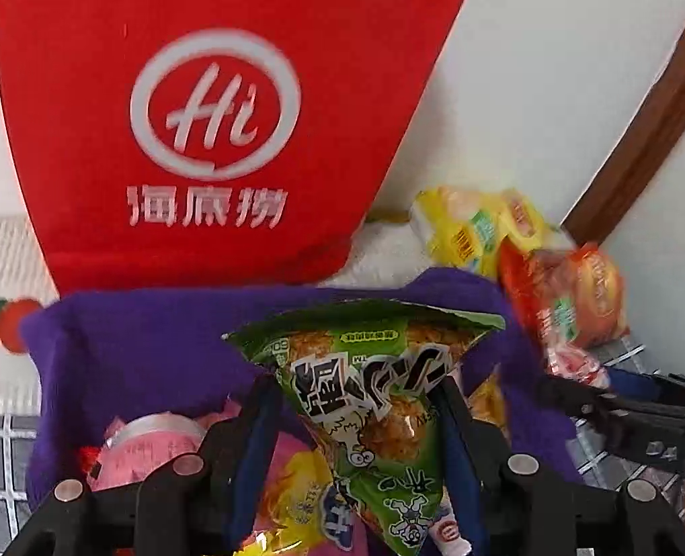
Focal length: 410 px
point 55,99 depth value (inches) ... 5.8
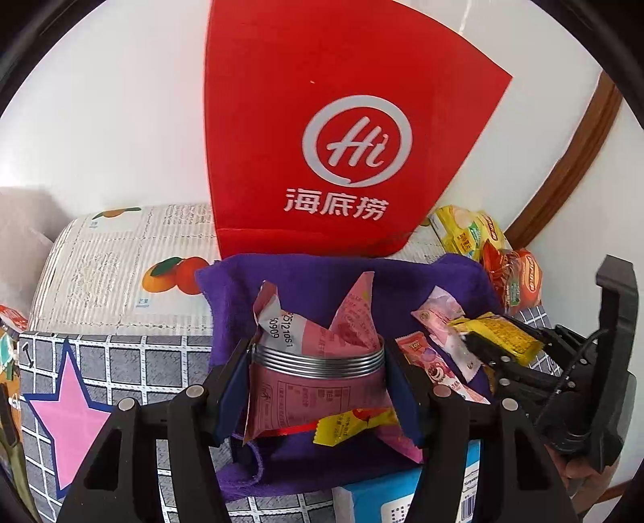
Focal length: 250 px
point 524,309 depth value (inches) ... 13.5
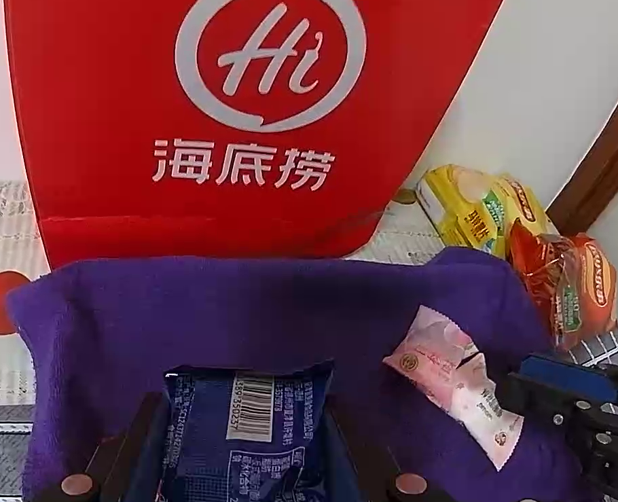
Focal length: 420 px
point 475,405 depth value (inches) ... 9.6
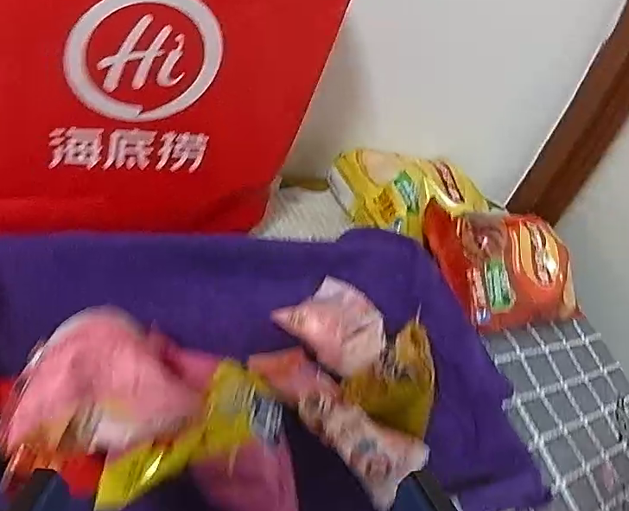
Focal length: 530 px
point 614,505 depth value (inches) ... 14.3
